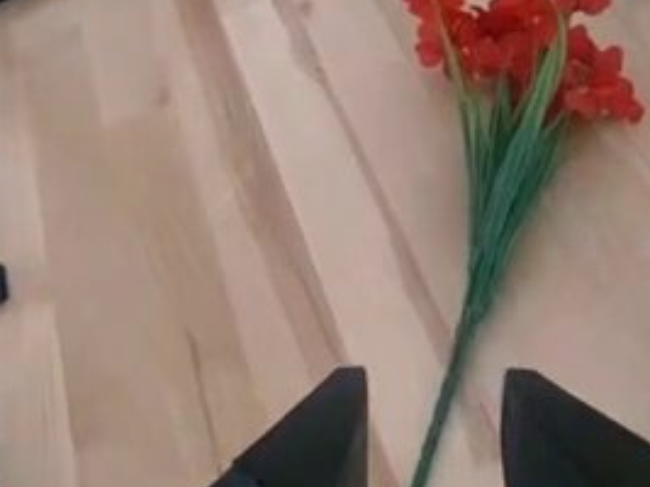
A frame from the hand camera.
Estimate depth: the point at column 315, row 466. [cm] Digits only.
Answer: 7.3
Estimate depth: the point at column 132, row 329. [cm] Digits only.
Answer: 41.2
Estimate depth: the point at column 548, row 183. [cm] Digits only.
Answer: 38.7
